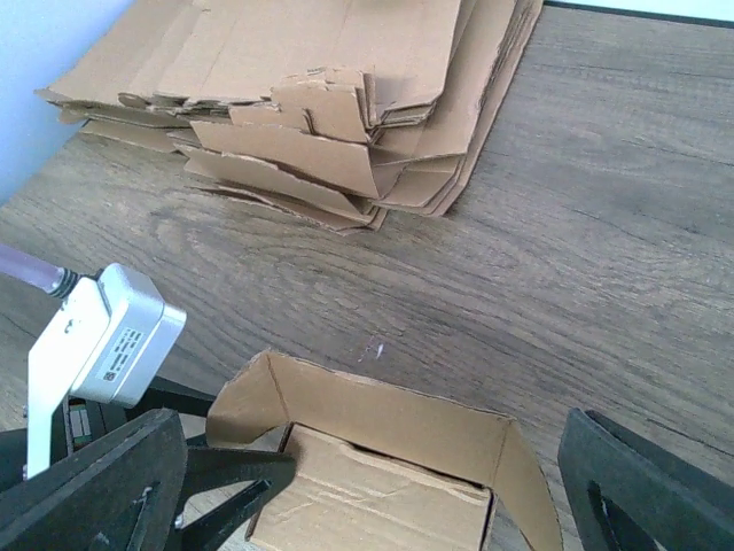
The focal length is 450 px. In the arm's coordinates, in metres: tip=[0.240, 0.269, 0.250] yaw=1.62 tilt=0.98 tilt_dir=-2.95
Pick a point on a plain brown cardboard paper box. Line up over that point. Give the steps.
Plain brown cardboard paper box: pixel (442, 436)
Where the gripper would land: (428, 490)
Gap right in the image ≈ 0.009 m
Gap up in the image ≈ 0.019 m
Image right, in the arm's axes = (cos(yaw), sin(yaw)) = (cos(1.62), sin(1.62)) = (-0.049, 0.999)
Image up, in the arm's axes = (-sin(yaw), cos(yaw)) = (-0.999, -0.049)
Move = gap right × image right + gap up × image up = 0.009 × (-0.049, 0.999) + 0.019 × (-0.999, -0.049) = (-0.019, 0.008) m
New position = tip + move = (0.240, 0.269) + (-0.019, 0.008) = (0.221, 0.277) m
Length of the move = √((-0.019)² + 0.008²) = 0.021 m
Already lined up (within 0.02 m)? 0.021 ≥ 0.02, so no
